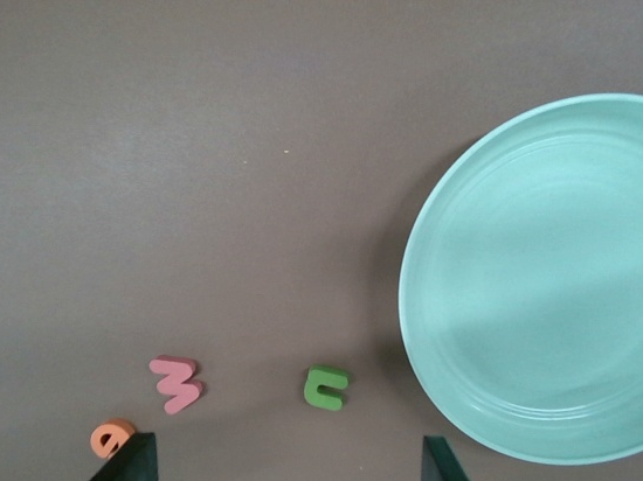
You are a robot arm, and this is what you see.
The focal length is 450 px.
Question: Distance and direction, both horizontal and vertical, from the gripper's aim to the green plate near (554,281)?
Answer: Right by 0.143 m; up by 0.049 m.

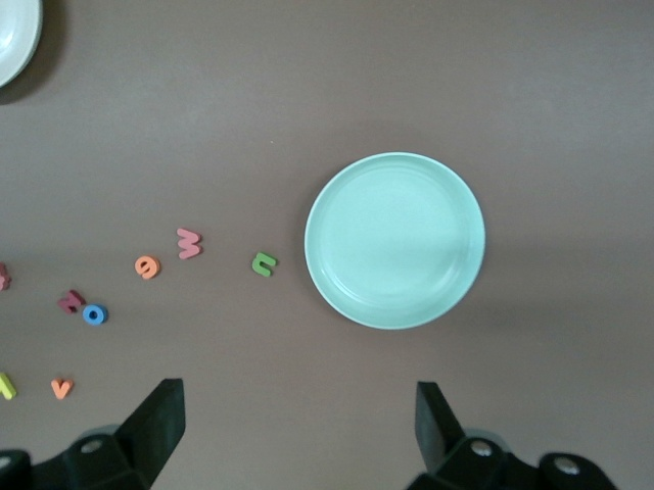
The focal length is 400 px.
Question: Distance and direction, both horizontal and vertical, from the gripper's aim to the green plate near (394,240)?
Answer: Right by 0.089 m; up by 0.033 m.

